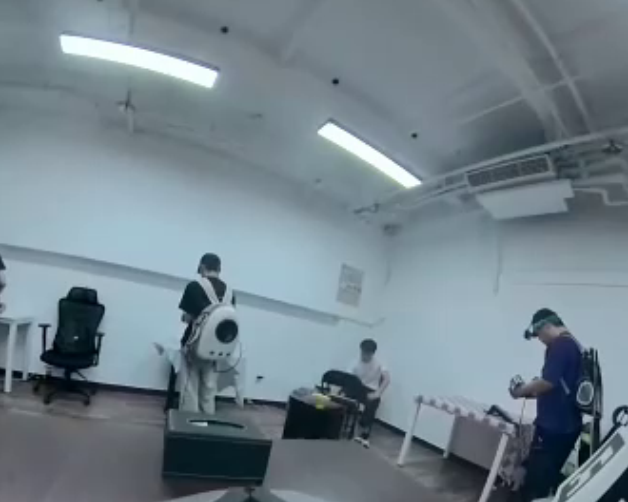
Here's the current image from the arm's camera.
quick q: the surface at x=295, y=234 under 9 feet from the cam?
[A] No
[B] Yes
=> A
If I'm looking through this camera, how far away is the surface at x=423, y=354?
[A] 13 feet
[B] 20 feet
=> A
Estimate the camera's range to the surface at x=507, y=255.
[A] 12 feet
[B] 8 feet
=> A
